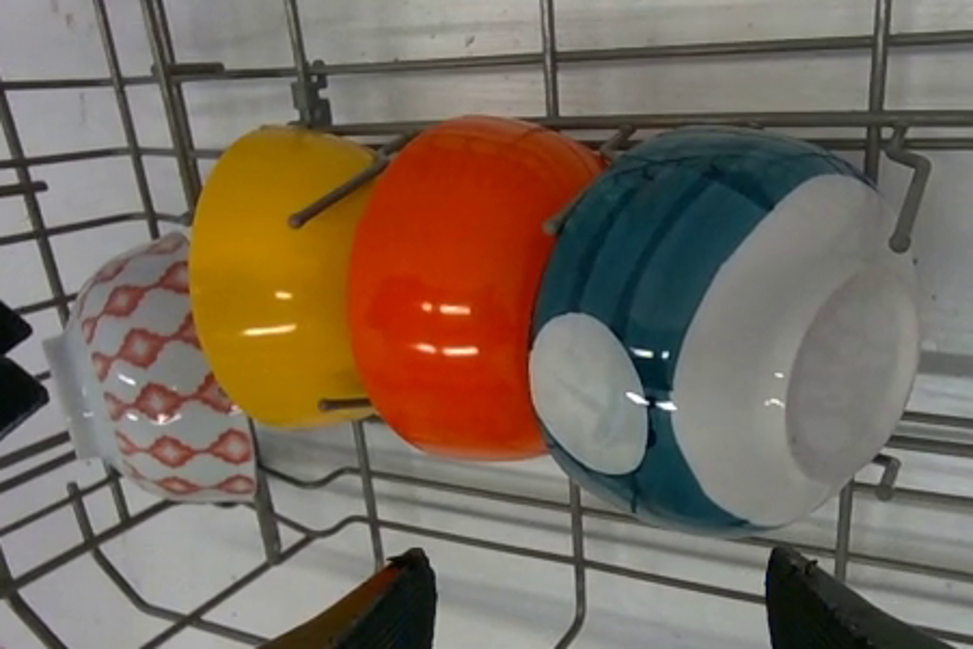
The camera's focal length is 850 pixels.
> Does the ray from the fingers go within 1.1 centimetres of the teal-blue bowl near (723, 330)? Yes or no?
No
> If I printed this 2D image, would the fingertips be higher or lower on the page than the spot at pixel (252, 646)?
Higher
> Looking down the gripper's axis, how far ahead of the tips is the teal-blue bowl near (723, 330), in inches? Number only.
2.2
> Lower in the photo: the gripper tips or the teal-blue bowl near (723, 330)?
The gripper tips
